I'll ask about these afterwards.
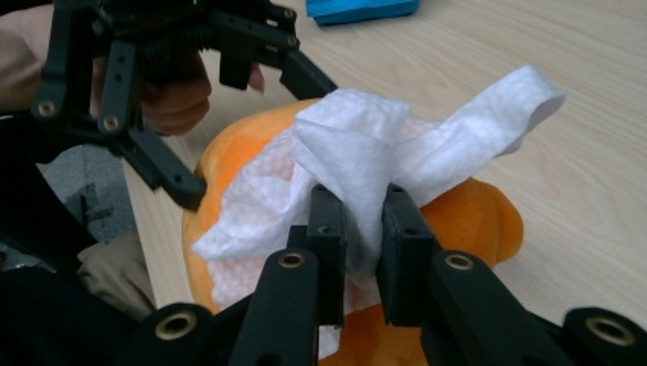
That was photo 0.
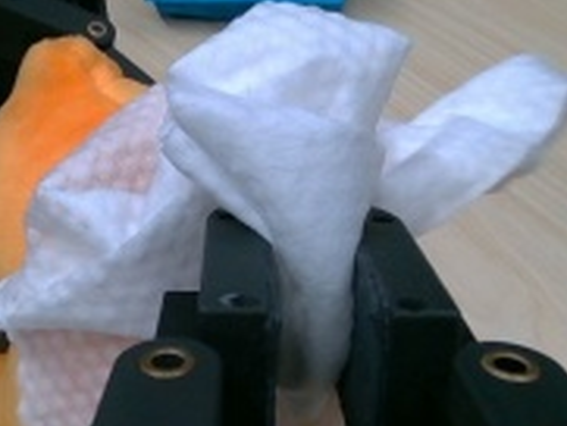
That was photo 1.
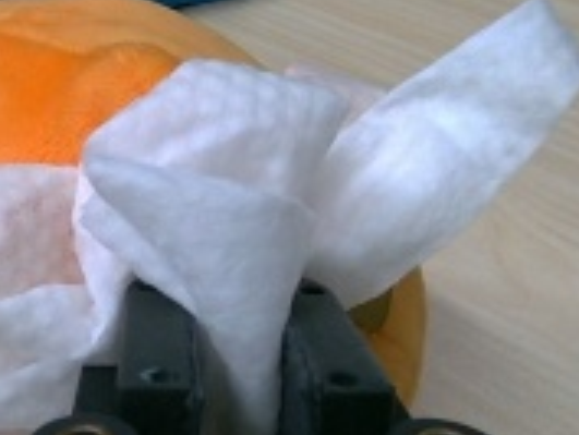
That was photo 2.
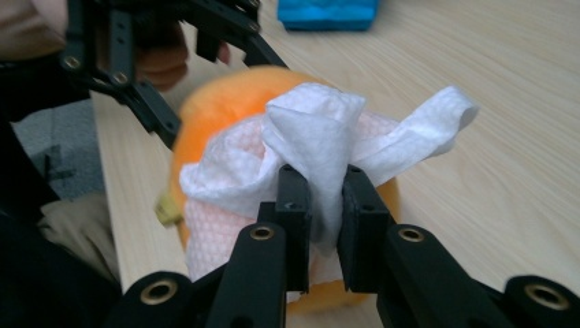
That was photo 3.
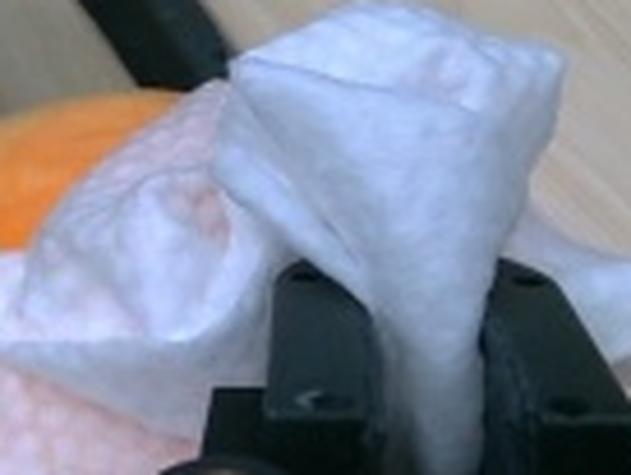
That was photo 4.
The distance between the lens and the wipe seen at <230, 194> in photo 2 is 3 inches.
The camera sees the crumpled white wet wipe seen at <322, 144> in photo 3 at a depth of 3 inches.
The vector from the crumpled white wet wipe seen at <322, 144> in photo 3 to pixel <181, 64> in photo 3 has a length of 7 inches.
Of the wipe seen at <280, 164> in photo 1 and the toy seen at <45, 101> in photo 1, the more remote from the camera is the toy.
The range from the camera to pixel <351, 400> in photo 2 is 3 inches.
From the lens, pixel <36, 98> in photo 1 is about 7 inches away.
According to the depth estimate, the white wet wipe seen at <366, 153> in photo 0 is 3 inches from the camera.
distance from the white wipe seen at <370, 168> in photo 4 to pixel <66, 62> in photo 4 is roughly 9 inches
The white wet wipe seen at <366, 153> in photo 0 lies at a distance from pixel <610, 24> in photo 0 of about 12 inches.
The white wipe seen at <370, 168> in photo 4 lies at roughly 3 inches from the camera.
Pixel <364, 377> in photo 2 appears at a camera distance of 3 inches.
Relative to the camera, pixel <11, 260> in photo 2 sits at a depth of 4 inches.
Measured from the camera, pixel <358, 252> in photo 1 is 3 inches away.
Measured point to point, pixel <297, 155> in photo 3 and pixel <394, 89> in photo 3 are 9 inches apart.
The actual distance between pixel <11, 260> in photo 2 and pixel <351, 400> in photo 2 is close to 2 inches.
